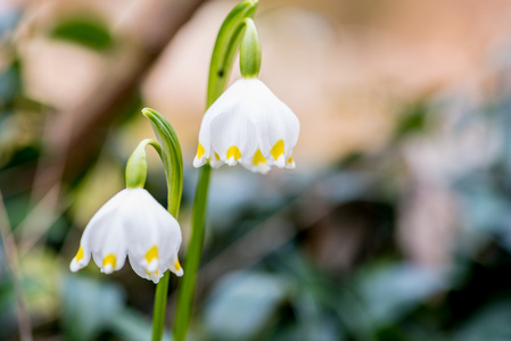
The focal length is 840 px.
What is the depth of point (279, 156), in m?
0.191
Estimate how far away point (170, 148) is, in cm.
19.0
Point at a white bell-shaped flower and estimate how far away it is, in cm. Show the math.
Pixel: (131, 236)
Endpoints: (82, 236), (181, 238)
Size in the image = √((181 - 82)² + (238 - 236)²) = 99 px
Actual size ≈ 2.2 cm
Distance = focal length · actual size / size in the image = 840 · 2.2 / 99 = 18.7 cm
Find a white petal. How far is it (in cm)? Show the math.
Pixel: (150, 232)
Endpoints: (140, 189), (161, 273)
Size in the image = √((161 - 140)² + (273 - 189)²) = 87 px
Actual size ≈ 1.9 cm
Distance = focal length · actual size / size in the image = 840 · 1.9 / 87 = 18.3 cm
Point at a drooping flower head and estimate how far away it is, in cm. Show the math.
Pixel: (248, 119)
Endpoints: (246, 167), (253, 22)
Size in the image = √((253 - 246)² + (167 - 22)²) = 145 px
Actual size ≈ 3.3 cm
Distance = focal length · actual size / size in the image = 840 · 3.3 / 145 = 19.1 cm
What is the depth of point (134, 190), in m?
0.187
